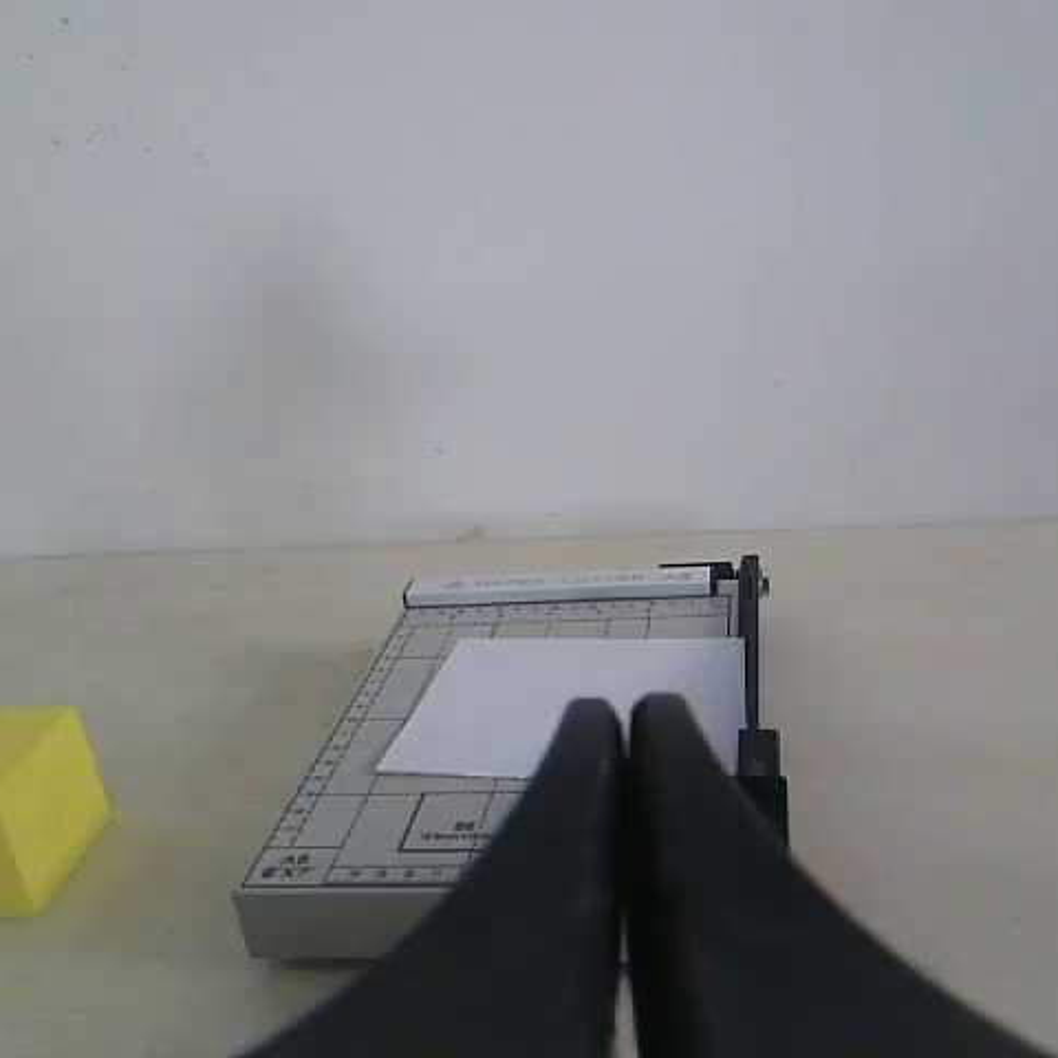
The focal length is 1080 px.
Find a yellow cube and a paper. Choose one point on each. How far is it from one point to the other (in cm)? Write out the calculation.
Yellow cube: at (18, 803), depth ≈ 42.8 cm
Paper: at (488, 715), depth ≈ 46.8 cm
Gap across the image ≈ 17.9 cm
Depth gap = 46.8 − 42.8 = 4.0 cm
Straight-line distance = √(gap across the image² + depth gap²) = √(17.9² + 4.0²) = 18.3 cm
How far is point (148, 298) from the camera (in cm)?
69.2
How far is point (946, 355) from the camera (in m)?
0.65
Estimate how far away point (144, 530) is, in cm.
76.1
